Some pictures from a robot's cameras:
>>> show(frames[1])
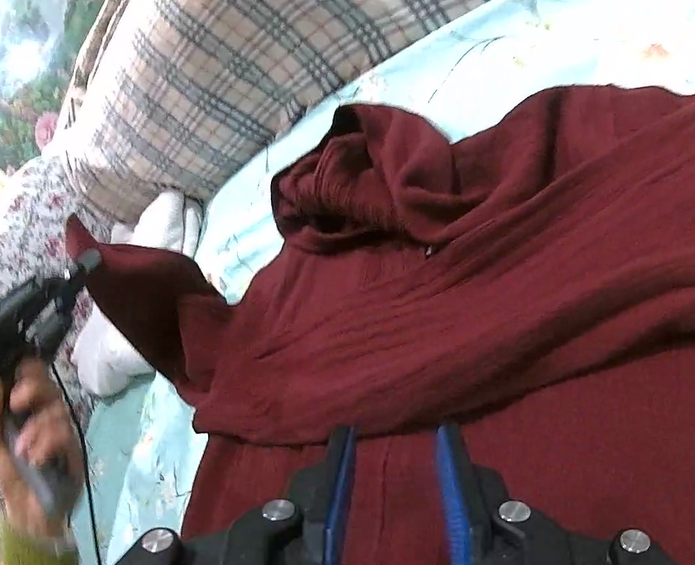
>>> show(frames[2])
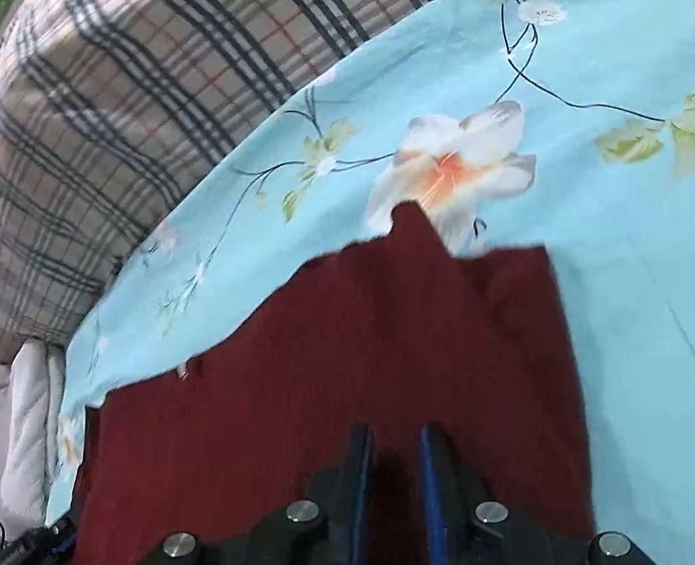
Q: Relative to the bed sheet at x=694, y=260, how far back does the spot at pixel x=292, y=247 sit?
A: The difference in camera distance, the spot at pixel x=292, y=247 minus the bed sheet at x=694, y=260, is 17.3 centimeters.
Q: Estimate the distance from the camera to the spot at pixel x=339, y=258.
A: The distance from the camera to the spot at pixel x=339, y=258 is 19.5 centimeters.
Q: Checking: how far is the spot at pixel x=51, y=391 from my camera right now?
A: The depth of the spot at pixel x=51, y=391 is 54.1 centimeters.
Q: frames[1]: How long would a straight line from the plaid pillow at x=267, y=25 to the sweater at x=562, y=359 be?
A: The direct distance between the plaid pillow at x=267, y=25 and the sweater at x=562, y=359 works out to 48.3 centimeters.
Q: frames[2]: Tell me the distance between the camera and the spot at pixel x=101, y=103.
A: Seen from the camera, the spot at pixel x=101, y=103 lies at a depth of 32.1 centimeters.
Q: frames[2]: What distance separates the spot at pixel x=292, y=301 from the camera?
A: The distance from the camera to the spot at pixel x=292, y=301 is 19.8 centimeters.
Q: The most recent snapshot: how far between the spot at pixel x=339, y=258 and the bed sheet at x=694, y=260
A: distance from the spot at pixel x=339, y=258 to the bed sheet at x=694, y=260 is roughly 15.2 centimeters
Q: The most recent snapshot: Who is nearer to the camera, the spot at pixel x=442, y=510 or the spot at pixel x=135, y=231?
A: Between the spot at pixel x=442, y=510 and the spot at pixel x=135, y=231, the one closer to the camera is the spot at pixel x=442, y=510.
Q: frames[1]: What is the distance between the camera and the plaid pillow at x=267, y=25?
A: Along the camera's viewing axis, the plaid pillow at x=267, y=25 is 42.1 centimeters out.
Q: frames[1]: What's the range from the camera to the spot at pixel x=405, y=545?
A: Looking through the camera, the spot at pixel x=405, y=545 is about 16.7 centimeters away.
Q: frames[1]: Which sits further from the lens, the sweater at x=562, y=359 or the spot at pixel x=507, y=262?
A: Between the spot at pixel x=507, y=262 and the sweater at x=562, y=359, the greater distance from the camera belongs to the spot at pixel x=507, y=262.
